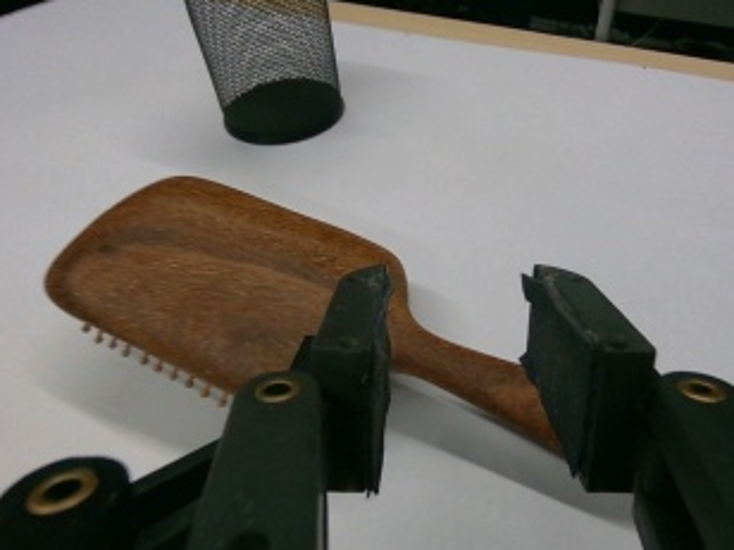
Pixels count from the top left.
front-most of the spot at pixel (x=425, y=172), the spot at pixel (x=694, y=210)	The spot at pixel (x=694, y=210)
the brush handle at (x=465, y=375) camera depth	17.1 centimetres
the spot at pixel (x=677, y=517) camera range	6.4 centimetres
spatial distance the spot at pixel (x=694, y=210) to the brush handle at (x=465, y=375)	17.6 centimetres
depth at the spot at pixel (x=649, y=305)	21.7 centimetres
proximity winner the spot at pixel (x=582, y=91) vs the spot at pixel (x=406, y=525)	The spot at pixel (x=406, y=525)
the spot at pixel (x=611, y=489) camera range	7.6 centimetres
